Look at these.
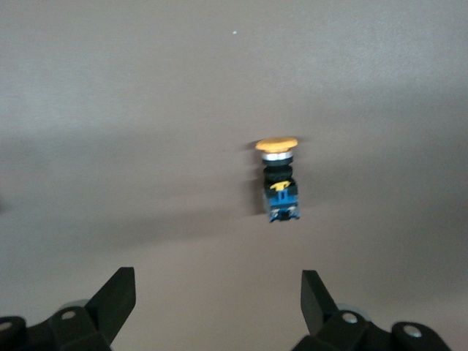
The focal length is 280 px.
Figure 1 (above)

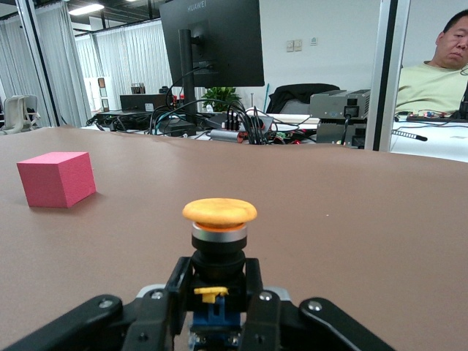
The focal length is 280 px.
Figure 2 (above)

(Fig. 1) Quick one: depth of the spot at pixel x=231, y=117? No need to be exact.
Depth: 0.28 m.
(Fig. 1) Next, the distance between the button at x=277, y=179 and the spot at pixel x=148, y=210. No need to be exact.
About 0.14 m apart.
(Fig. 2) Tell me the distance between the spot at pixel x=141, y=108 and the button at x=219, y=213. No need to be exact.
roughly 1.12 m
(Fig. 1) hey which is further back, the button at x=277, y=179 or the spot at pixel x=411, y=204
I think the spot at pixel x=411, y=204.
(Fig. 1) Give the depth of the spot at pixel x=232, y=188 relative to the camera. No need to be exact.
Somewhere near 0.30 m.
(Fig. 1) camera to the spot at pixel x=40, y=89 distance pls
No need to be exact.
About 0.26 m.
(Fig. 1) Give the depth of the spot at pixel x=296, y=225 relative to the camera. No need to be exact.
Depth: 0.31 m.
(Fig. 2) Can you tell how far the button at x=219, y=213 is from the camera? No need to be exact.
I'd say 0.13 m.
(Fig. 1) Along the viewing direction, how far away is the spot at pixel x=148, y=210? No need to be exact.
Close to 0.30 m.
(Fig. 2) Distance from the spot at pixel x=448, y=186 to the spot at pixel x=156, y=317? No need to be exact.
I get 0.42 m.
